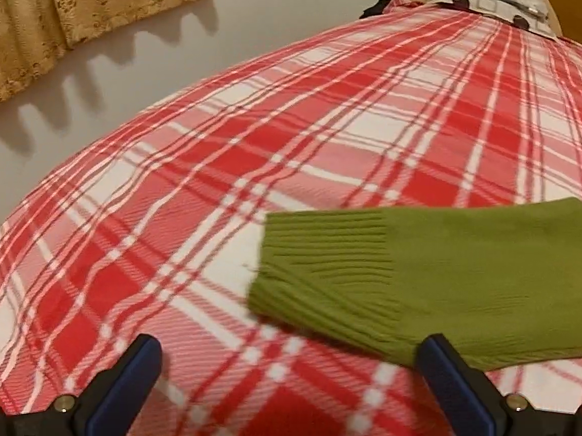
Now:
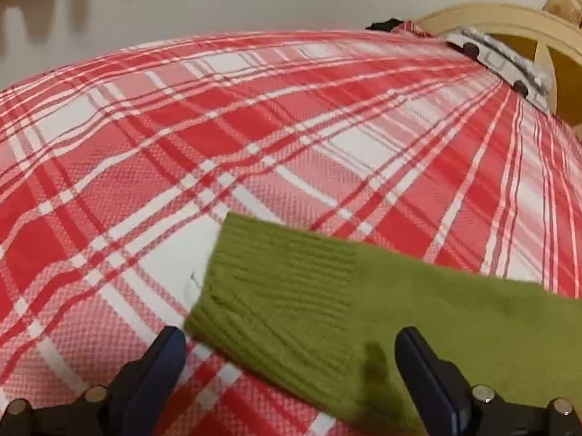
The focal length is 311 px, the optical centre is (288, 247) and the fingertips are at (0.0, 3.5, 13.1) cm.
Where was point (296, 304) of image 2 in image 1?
[341, 271]
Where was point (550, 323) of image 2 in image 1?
out of view
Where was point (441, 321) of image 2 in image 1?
[482, 256]
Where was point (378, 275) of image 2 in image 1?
[411, 231]
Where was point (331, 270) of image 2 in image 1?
[366, 236]
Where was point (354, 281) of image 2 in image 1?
[390, 241]
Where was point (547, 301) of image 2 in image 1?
out of view
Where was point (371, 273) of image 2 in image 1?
[405, 230]
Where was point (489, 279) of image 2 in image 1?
[524, 208]
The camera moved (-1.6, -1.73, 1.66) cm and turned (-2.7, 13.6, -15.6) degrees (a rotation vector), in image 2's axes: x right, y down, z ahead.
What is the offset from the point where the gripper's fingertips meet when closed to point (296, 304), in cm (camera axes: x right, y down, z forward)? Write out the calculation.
Match in image 1: (341, 271)
Lens distortion: small
Without the rotation = (341, 271) rotated by (2.7, -13.6, 15.6) degrees = (261, 259)
Parallax in y = 259 - 304 = -45 px
Pixels from centre = 259 - 247 = 12 px
Depth = (focal length * move down - pixels from centre * move ahead) / parallax = (311 * (-1.73) - 12 * 1.66) / (-45) = (-538.03 - 19.92) / (-45) = -557.95 / (-45) = 12.4 cm
Right of the camera = (x - centre x) * depth / focal length = (296 - 288) * 12.4 / 311 = 0.3 cm
Down from the camera = (y - centre y) * depth / focal length = (304 - 247) * 12.4 / 311 = 2.3 cm
From the fingertips = (right, down, depth) - fingertips = (0.3, 2.3, 12.4) - (0.0, 3.5, 13.1) = (0.3, -1.2, -0.7) cm
Between the fingers? maybe
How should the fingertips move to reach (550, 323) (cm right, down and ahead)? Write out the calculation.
Match in image 1: out of view, so can't triangulate
Depth by eye ~ 15.2 cm
Right of the camera ~ 18.1 cm
Down from the camera ~ 5.2 cm
From the fingertips = (right, down, depth) - fingertips = (18.1, 5.2, 15.2) - (0.0, 3.5, 13.1) = (18.1, 1.7, 2.1) cm
Between the fingers? no
